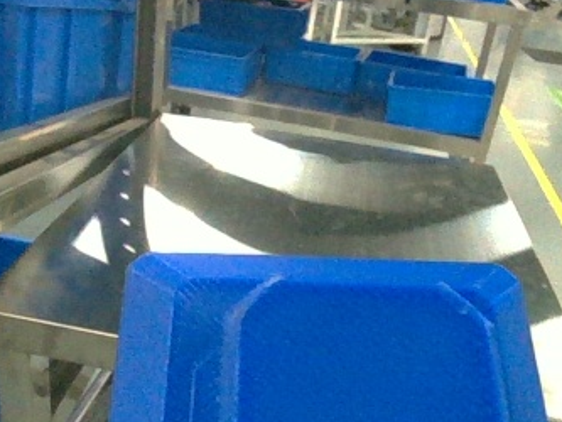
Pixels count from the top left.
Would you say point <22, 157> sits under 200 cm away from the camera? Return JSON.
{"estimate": true}
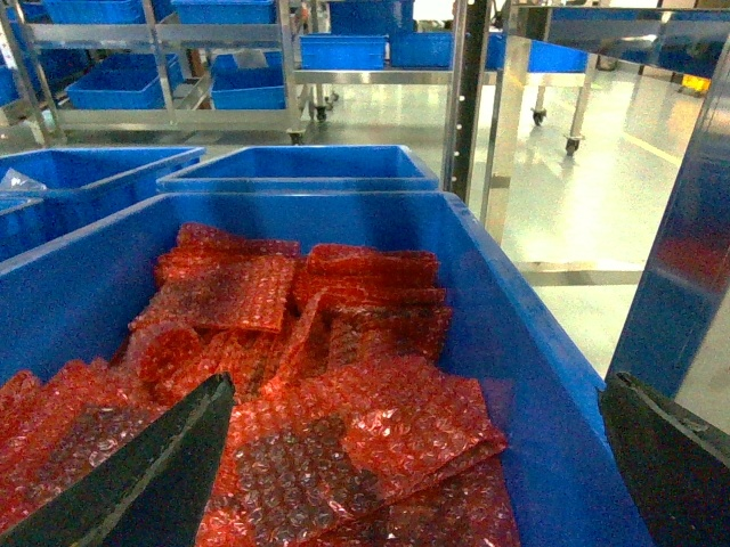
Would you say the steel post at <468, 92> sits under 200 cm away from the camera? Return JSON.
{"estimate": true}
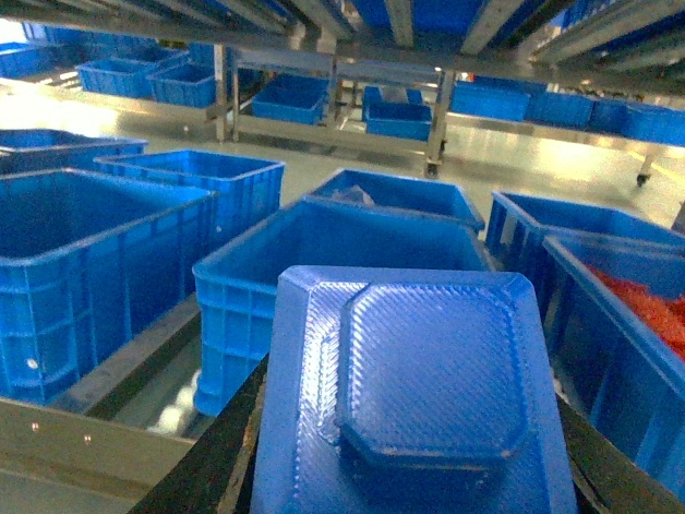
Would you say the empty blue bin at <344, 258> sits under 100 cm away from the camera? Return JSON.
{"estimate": true}
